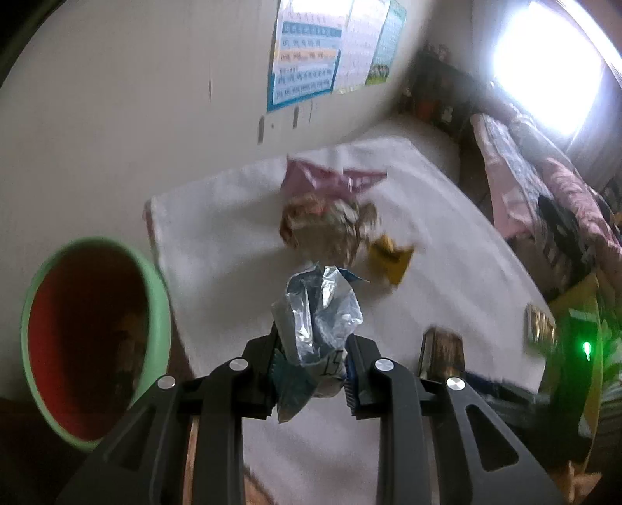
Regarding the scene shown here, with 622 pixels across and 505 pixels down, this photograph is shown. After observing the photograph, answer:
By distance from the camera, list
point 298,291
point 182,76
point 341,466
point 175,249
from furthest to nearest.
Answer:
point 182,76
point 175,249
point 341,466
point 298,291

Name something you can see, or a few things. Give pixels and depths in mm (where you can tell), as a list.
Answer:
- crumpled silver-and-blue wrapper [316, 310]: 99 mm
- green-rimmed red bin [89, 334]

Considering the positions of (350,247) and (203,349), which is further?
(350,247)

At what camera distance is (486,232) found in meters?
0.36

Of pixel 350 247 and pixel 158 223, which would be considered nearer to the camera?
pixel 350 247

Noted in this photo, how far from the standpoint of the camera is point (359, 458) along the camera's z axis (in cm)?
15.6

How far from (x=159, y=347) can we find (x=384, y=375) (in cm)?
17.3

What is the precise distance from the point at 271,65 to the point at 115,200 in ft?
1.59

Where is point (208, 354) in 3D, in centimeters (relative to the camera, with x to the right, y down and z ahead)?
(-9.1, 8.2, 18.8)

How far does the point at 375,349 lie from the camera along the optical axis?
0.289ft

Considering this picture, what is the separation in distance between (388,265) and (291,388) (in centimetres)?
19.5

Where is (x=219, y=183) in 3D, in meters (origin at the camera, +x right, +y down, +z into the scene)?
(-0.129, -0.110, 0.305)

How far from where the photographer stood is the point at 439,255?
302mm

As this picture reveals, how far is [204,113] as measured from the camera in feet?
1.30

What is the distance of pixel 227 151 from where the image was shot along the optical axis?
53.8 centimetres

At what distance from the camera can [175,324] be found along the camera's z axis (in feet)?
0.64

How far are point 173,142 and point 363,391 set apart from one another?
0.51 metres

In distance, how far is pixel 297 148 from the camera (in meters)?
0.84
